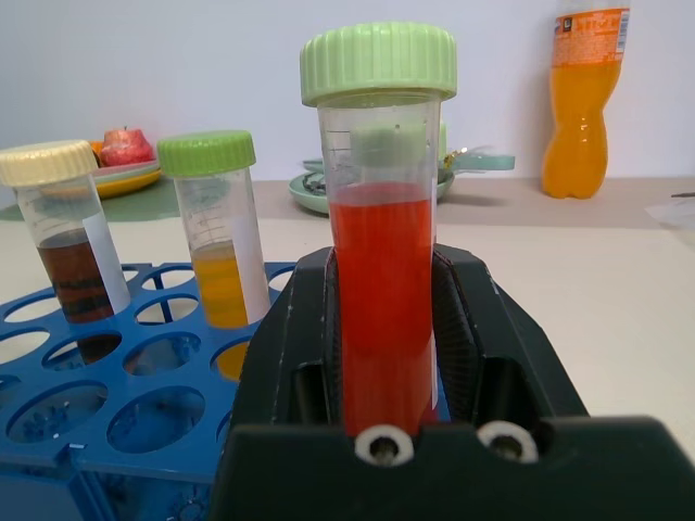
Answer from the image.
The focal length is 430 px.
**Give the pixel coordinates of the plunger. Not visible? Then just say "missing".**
missing

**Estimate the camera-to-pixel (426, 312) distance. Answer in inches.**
approx. 3.9 in

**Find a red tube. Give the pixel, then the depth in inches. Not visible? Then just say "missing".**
(380, 272), 3.6 in

